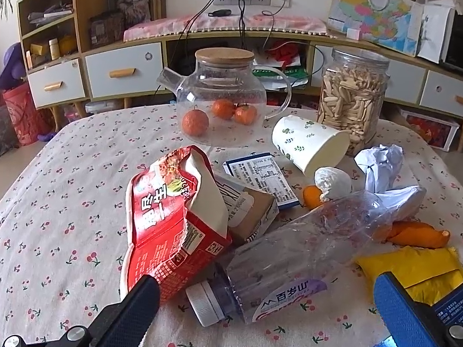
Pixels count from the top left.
Which side of centre would the paper cup appear on in a copy of this photo wrongly mirrored left-to-right twice, left or right?
[a] right
[b] left
Answer: a
With x growing to the right, is centre_x minus the paper cup's x greater than zero?
[a] yes
[b] no
Answer: b
